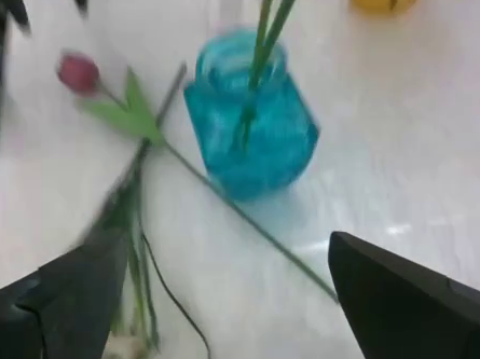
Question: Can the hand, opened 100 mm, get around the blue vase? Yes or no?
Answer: Yes

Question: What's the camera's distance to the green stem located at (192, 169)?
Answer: About 297 mm

